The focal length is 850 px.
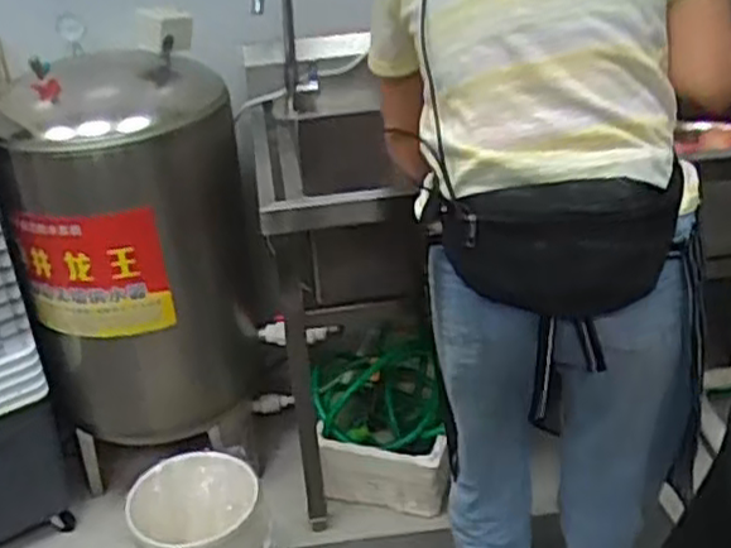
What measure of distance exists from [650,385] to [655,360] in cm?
4.2

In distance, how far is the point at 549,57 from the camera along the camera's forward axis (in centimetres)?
89.5

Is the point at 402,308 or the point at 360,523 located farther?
the point at 360,523

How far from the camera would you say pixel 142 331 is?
5.192ft

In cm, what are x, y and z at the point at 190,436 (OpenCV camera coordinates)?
(-37.9, 35.0, 182.2)

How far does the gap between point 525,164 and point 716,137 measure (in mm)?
834

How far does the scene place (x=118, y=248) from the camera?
145.7cm

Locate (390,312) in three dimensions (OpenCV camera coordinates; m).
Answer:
(0.043, 0.066, 1.472)

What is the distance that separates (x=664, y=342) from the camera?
1.051m

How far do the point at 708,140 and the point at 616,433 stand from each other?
74.7cm

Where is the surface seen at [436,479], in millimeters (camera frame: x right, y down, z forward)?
(138, 401, 1673)

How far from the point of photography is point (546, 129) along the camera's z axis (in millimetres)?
951

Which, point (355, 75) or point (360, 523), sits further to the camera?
point (360, 523)

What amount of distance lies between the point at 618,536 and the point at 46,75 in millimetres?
1210

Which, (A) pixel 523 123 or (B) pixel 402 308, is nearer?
(A) pixel 523 123

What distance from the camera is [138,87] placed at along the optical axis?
5.083 ft

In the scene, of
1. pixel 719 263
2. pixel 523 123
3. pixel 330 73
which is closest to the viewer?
pixel 523 123

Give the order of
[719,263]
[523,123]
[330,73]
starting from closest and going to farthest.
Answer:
[523,123] < [719,263] < [330,73]

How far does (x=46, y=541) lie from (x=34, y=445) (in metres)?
0.210

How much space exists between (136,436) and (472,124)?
1.112 meters

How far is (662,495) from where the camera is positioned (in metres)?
1.275

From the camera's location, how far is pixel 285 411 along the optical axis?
195.7 cm

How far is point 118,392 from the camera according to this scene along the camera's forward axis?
5.524ft
